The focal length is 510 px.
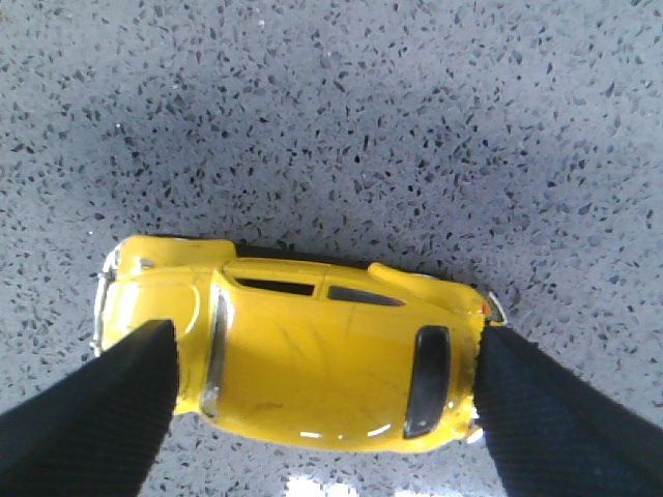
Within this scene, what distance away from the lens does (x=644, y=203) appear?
14.4 centimetres

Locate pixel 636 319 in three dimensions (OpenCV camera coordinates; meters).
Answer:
(0.087, 0.023, 0.145)

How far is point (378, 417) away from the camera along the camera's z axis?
11.3 cm

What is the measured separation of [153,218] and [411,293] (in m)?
0.080

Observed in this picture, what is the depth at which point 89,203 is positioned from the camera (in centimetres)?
15.3

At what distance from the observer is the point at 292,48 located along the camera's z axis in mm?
147

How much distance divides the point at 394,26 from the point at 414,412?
10.3 cm

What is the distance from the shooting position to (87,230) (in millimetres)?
154

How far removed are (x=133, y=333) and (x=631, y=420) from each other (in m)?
0.089

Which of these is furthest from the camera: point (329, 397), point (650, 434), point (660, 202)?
point (660, 202)

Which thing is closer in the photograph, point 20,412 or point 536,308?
point 20,412

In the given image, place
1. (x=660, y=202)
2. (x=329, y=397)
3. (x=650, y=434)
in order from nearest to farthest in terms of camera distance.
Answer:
(x=650, y=434), (x=329, y=397), (x=660, y=202)

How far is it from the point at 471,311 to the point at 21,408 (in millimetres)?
93

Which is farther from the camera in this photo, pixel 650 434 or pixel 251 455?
pixel 251 455

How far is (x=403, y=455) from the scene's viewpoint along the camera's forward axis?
0.152 meters

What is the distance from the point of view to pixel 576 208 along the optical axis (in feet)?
0.476

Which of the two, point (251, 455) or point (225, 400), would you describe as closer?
point (225, 400)

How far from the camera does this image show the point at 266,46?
0.148 m

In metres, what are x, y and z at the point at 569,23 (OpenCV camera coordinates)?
(0.067, -0.059, 0.142)

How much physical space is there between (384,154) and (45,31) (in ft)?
0.349

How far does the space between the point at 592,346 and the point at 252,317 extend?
98 millimetres

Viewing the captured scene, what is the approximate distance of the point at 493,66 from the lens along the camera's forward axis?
14.4 cm

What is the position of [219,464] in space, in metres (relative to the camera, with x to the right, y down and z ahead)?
(-0.033, 0.069, 0.155)
